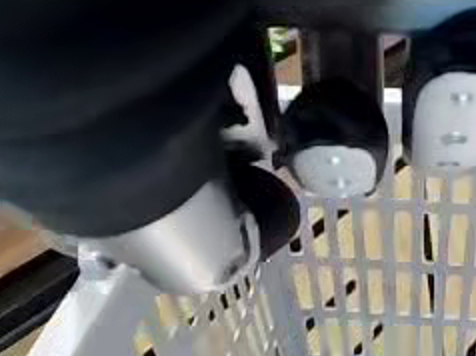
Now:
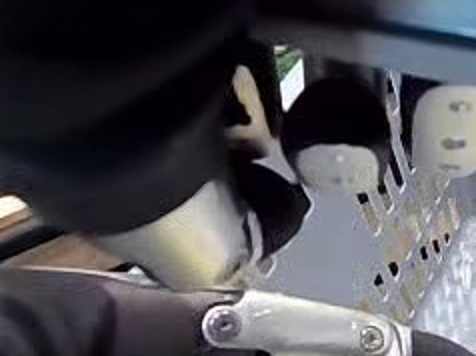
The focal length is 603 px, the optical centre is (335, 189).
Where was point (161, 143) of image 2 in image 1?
on the gripper
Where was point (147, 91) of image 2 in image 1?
on the gripper
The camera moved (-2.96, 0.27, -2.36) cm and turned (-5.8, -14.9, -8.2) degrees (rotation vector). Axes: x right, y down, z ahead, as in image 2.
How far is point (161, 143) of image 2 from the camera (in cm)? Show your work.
In image 1: it moves with the camera, so can't triangulate
Depth ≈ 7.2 cm
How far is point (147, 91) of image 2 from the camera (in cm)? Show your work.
In image 1: it moves with the camera, so can't triangulate
Depth ≈ 6.4 cm
